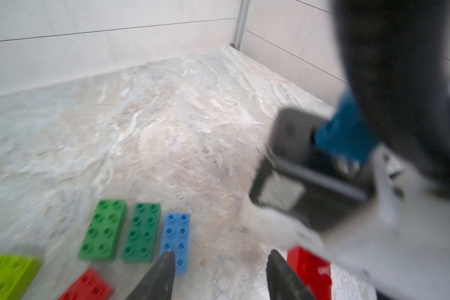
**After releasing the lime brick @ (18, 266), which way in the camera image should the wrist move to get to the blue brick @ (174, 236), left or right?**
right

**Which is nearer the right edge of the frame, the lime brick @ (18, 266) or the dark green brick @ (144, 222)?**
the dark green brick

